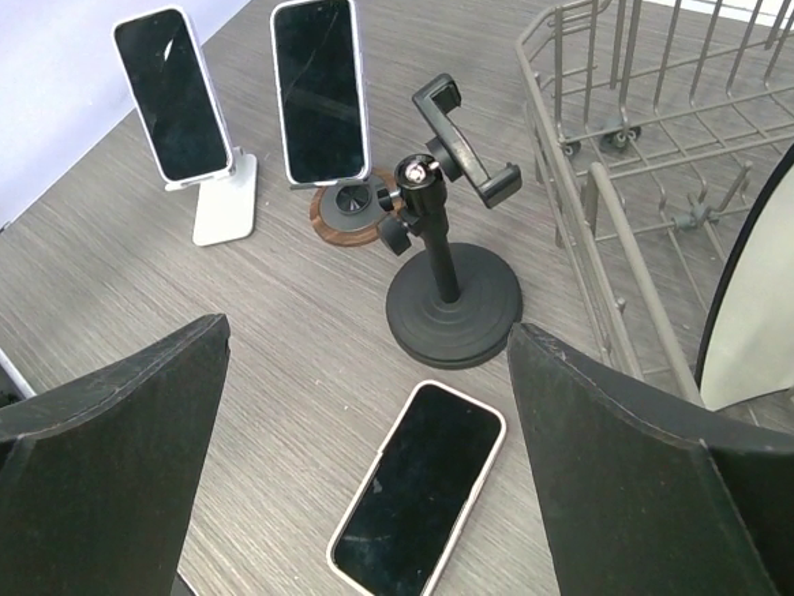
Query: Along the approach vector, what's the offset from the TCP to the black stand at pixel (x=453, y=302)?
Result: 17.3 cm
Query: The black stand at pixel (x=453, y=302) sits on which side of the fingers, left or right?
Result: right
